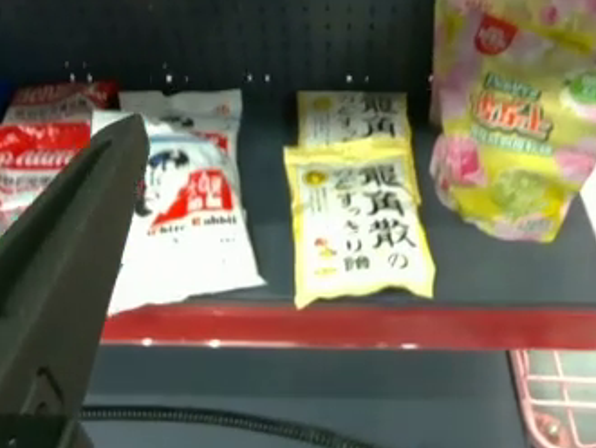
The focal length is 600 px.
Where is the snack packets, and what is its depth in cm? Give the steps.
Position in the image: (358, 214)
Edges: (293, 225), (415, 216)
Apparent span = sqrt((415 - 293)**2 + (225 - 216)**2) = 122 px
True span ~ 10.1 cm
Depth = focal length * true span / apparent span = 600 * 10.1 / 122 = 49.7 cm
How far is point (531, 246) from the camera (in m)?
0.502
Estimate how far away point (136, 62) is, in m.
0.584
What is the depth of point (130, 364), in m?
0.738
